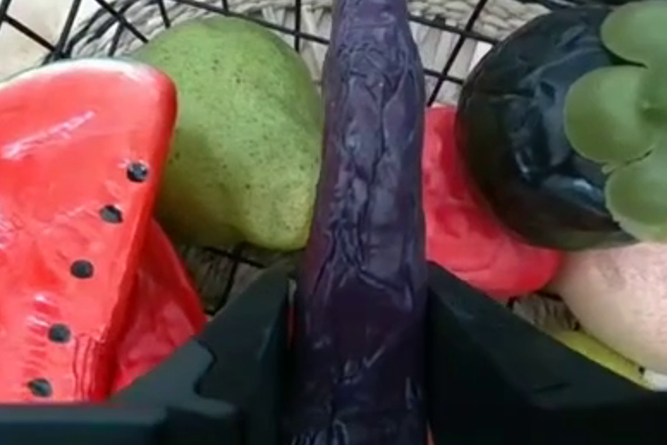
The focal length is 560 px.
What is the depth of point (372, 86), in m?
0.092
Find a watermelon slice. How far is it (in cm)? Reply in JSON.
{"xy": [11, 291], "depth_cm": 12.5}
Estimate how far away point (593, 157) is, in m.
0.122
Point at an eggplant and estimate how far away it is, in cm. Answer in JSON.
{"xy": [537, 181], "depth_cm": 13.1}
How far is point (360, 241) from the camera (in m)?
0.087
